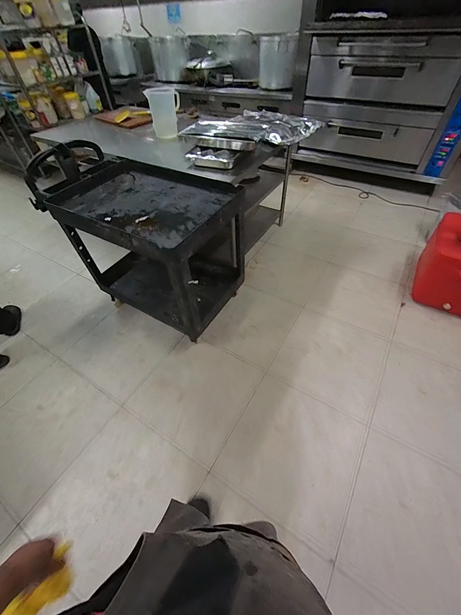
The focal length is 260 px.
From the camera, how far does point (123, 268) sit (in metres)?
1.773

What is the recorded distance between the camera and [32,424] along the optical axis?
4.401ft

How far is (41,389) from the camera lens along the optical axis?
4.835 ft

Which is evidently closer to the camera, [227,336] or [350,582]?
[350,582]

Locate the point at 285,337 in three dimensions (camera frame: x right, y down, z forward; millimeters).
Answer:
(369, 202, 1725)

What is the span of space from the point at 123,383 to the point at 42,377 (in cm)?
47.9

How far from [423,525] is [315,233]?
2.126m

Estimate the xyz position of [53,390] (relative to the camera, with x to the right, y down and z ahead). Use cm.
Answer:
(-101.9, 47.6, 147.3)

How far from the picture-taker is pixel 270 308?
1885mm

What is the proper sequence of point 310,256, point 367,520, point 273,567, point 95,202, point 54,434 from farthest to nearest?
1. point 310,256
2. point 95,202
3. point 54,434
4. point 367,520
5. point 273,567

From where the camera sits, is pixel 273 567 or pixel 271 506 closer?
pixel 273 567

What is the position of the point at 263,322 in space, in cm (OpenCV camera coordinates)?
(23.6, 10.5, 181.0)

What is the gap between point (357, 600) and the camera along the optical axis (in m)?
0.942

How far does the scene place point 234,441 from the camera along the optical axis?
4.257 ft

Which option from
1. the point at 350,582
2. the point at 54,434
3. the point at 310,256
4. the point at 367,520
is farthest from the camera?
the point at 310,256

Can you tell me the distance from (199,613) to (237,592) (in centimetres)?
4.8

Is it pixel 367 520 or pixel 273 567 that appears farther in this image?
pixel 367 520

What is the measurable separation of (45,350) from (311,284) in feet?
6.246

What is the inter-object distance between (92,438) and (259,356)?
3.297ft

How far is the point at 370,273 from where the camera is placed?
2056 mm

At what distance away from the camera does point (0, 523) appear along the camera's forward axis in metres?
1.086

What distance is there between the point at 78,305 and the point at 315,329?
1741mm

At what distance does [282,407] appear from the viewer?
4.517 ft
